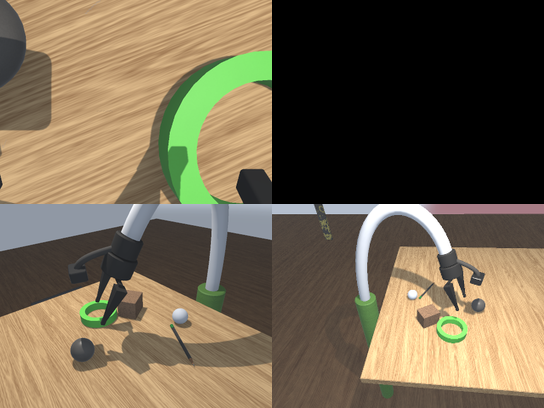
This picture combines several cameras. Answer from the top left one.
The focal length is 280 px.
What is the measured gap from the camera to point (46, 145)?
16.6cm

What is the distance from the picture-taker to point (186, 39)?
174mm

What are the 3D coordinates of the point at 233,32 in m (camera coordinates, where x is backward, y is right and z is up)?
(-0.177, 0.059, 0.042)

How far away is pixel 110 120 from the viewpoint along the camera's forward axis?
0.557ft

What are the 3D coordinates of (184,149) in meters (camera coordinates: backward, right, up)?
(-0.151, 0.025, -0.025)

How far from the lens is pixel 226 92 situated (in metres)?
0.15

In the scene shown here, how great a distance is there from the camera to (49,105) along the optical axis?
0.541ft

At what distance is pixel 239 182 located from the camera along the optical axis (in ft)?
0.33

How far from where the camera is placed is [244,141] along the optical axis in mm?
181

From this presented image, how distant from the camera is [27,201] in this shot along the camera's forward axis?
166 mm

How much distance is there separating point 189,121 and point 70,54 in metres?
0.08

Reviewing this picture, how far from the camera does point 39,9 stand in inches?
6.37

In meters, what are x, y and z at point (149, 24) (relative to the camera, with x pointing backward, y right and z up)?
(-0.170, 0.008, 0.046)
